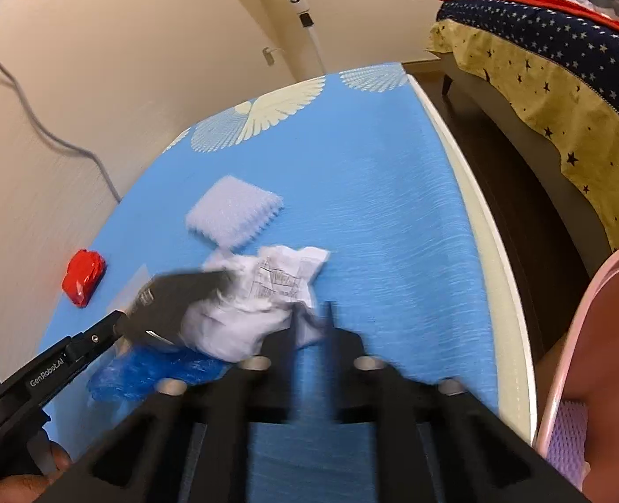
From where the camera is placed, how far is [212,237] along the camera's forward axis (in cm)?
20.7

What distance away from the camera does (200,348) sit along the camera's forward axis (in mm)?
126

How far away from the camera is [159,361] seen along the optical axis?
0.128 m

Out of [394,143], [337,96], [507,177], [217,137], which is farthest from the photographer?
[507,177]

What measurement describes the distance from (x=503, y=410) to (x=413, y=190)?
0.135 metres

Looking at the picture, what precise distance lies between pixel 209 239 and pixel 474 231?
0.643ft

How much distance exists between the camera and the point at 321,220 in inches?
7.28

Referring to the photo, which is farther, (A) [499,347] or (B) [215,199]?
(B) [215,199]

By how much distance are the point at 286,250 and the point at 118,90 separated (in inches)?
19.45

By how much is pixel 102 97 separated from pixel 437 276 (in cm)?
54.5

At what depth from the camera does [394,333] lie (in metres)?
0.119

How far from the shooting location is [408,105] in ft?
0.753

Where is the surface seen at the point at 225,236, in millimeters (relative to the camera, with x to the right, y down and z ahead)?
(-62, -11, 196)

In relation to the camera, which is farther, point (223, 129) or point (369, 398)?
point (223, 129)

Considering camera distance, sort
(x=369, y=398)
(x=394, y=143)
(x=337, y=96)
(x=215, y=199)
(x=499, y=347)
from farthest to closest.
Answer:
(x=337, y=96) > (x=215, y=199) > (x=394, y=143) > (x=499, y=347) > (x=369, y=398)

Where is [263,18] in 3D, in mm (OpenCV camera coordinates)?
(-226, -1119, 939)

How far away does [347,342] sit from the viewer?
0.094 m

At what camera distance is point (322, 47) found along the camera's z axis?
1108 millimetres

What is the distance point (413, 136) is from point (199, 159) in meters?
0.301

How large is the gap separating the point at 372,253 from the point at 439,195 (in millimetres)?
53

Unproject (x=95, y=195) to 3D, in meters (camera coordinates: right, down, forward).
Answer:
(-0.343, -0.088, 0.329)

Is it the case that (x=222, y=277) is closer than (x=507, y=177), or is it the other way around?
(x=222, y=277)

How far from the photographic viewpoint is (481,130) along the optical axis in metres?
0.735
